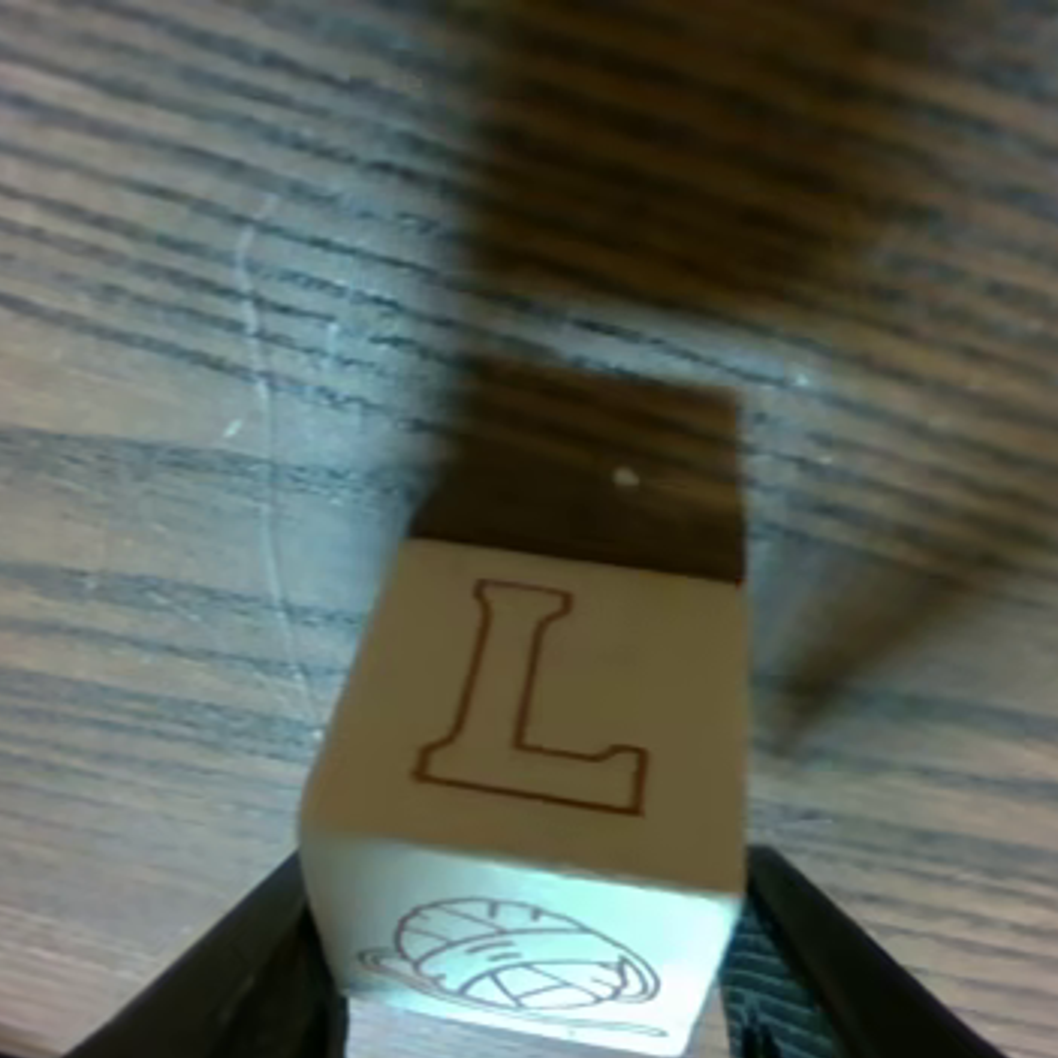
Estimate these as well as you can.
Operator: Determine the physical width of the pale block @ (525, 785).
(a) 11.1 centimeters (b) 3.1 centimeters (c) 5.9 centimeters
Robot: (b) 3.1 centimeters
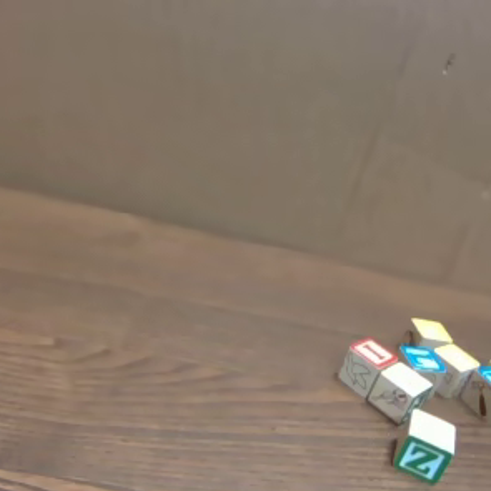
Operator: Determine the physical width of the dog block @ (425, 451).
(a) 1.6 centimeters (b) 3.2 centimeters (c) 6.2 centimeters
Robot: (b) 3.2 centimeters
